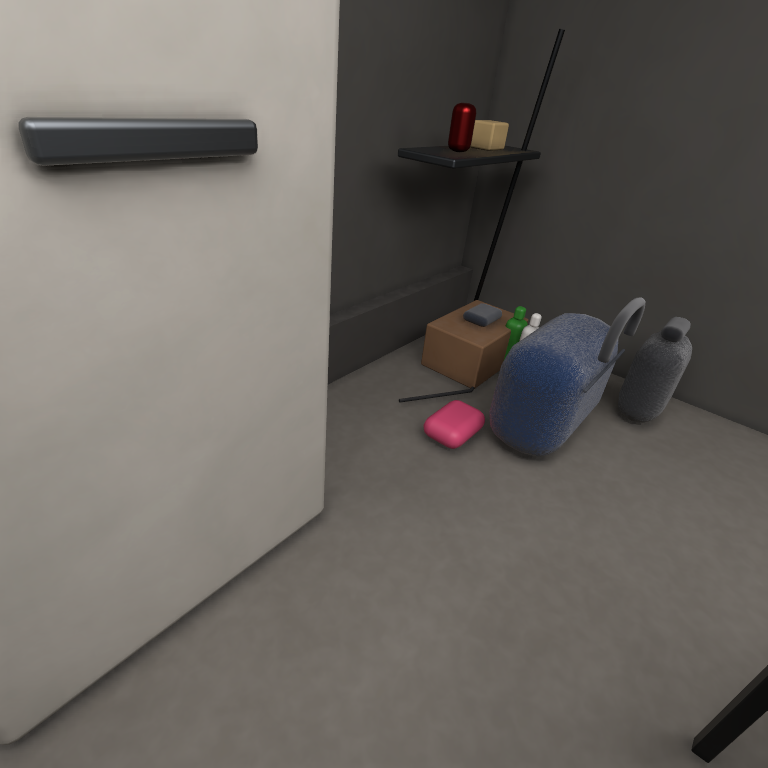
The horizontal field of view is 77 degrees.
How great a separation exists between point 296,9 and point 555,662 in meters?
1.427

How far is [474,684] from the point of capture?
3.581 ft

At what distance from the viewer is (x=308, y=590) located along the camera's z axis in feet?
4.102

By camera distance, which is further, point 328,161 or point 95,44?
point 328,161

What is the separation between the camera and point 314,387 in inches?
45.99

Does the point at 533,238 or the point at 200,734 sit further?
the point at 533,238

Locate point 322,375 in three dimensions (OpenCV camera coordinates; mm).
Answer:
(-151, -21, 1173)

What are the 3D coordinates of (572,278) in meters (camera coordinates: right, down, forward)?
(0.925, -0.518, 2.345)

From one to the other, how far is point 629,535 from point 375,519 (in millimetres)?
805

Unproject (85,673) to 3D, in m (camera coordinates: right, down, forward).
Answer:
(-0.608, 0.590, 0.974)

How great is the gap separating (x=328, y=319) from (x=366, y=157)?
99.7 centimetres

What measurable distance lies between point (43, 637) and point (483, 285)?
2384mm

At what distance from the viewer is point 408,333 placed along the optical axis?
242.4 centimetres

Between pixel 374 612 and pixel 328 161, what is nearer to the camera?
pixel 328 161

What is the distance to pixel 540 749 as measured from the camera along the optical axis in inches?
39.19

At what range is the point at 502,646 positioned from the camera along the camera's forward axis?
117.2cm

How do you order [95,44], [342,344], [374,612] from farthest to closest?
[342,344] > [374,612] > [95,44]

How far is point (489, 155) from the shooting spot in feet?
5.888

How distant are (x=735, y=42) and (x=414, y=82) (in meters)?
1.130

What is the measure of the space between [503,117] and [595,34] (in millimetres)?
471

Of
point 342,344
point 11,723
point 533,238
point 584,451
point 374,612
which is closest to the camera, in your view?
point 11,723

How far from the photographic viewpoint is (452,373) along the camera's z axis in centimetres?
218.2

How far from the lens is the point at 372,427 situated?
1.852 meters
